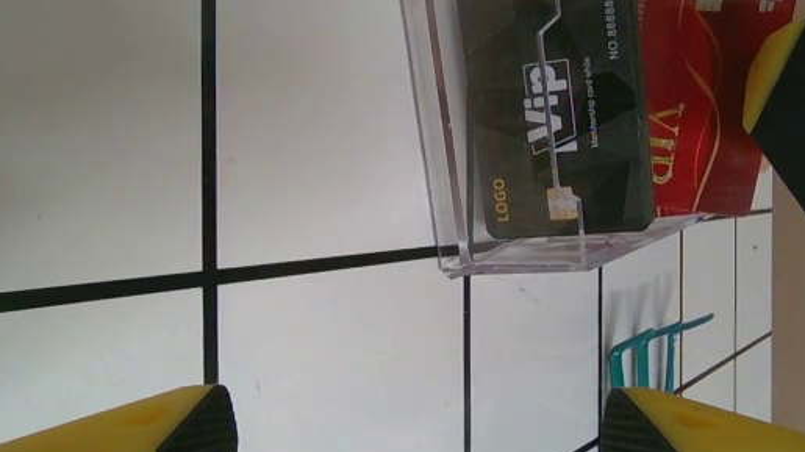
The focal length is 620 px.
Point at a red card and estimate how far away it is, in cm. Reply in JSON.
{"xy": [710, 14], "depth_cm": 20.2}
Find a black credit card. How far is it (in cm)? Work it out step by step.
Position in the image: (585, 96)
Endpoints: (468, 104), (643, 88)
Span in the image = sqrt((643 - 468)^2 + (104 - 88)^2) = 176 px
Real span ≈ 5.7 cm
Distance from the camera = focal length * real span / span in the image = 620 * 5.7 / 176 = 20.1 cm
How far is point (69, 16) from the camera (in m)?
0.130
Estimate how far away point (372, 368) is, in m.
0.191
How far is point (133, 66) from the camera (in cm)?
13.9
